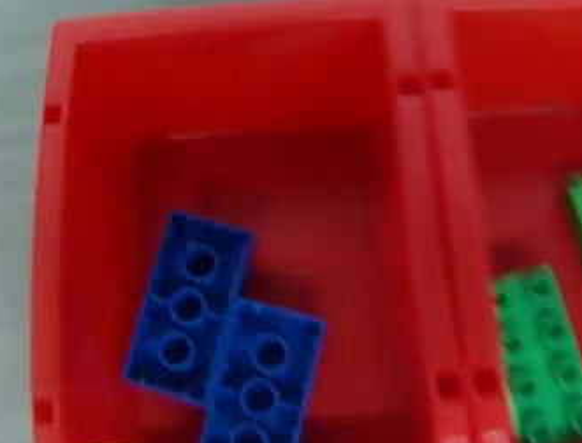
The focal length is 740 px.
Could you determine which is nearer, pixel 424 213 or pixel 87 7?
pixel 424 213

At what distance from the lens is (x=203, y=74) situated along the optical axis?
249mm

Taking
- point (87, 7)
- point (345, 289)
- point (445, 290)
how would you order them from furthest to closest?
point (87, 7)
point (345, 289)
point (445, 290)

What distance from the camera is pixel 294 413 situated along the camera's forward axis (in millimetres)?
243

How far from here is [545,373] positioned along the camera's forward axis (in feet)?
0.781

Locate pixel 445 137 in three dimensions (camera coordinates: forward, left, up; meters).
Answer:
(0.207, -0.044, 0.024)

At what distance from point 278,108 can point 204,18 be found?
58 mm

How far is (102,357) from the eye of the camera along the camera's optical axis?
9.12 inches

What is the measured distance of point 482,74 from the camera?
25.9 cm

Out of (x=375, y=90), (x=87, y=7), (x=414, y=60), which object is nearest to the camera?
(x=414, y=60)

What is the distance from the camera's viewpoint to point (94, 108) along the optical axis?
241 mm

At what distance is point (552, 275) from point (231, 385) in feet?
0.418

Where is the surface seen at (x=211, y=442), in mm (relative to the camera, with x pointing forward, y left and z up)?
(241, 29, -75)

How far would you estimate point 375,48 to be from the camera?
0.234 metres

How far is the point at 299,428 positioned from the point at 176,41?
131 millimetres

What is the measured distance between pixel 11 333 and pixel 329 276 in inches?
5.18

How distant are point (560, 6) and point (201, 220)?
5.62 inches

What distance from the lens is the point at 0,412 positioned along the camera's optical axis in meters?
0.268

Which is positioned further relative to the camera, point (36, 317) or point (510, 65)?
point (510, 65)

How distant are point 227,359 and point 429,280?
0.085 metres

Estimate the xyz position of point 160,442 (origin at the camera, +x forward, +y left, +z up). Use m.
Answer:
(0.260, 0.050, -0.081)

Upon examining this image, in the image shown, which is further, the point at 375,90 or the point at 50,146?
the point at 375,90

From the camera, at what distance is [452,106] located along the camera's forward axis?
0.209m
